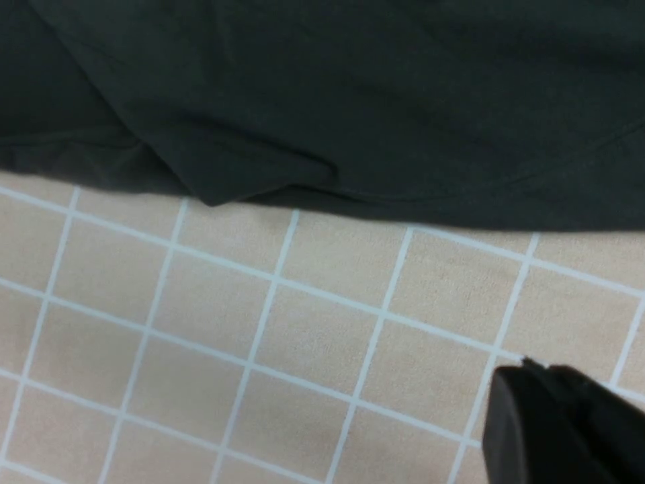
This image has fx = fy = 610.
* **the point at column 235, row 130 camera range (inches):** 9.6
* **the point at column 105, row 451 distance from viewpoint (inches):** 10.4
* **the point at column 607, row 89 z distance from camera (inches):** 9.3
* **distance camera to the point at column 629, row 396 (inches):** 9.5
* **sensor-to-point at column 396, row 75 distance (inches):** 9.6
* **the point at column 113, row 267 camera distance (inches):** 10.2
